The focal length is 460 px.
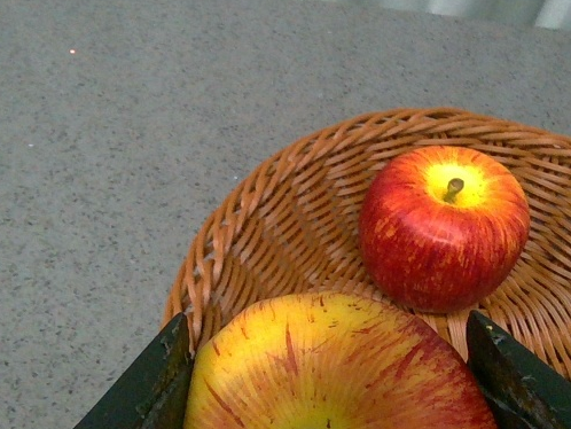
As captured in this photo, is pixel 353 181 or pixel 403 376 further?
pixel 353 181

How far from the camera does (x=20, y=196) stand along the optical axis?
0.280m

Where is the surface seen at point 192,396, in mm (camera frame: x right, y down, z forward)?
(-17, 34, 83)

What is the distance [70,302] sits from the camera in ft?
0.778

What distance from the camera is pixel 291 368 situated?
0.079 metres

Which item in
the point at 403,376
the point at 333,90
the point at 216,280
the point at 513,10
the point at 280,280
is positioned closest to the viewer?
the point at 403,376

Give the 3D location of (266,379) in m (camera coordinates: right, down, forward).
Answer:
(-0.003, 0.029, 0.079)

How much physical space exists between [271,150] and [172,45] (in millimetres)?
151

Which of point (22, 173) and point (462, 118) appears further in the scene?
point (22, 173)

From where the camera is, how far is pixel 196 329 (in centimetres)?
16.4

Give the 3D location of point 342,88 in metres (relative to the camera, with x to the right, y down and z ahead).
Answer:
(0.043, -0.096, 0.352)

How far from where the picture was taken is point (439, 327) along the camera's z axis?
218mm

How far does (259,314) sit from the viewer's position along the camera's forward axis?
0.087m

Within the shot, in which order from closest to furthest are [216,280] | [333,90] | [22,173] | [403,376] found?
[403,376] → [216,280] → [22,173] → [333,90]

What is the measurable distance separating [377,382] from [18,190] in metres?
0.279

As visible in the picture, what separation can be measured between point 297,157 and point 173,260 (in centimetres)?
9.4

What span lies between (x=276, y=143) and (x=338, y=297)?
233 millimetres

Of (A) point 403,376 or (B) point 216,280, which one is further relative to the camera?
(B) point 216,280

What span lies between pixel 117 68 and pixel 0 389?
0.824ft

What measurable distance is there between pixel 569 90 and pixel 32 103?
0.414 meters

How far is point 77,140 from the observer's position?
0.311 meters

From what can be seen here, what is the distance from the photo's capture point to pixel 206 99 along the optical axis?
34.1 cm

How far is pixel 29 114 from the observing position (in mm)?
326
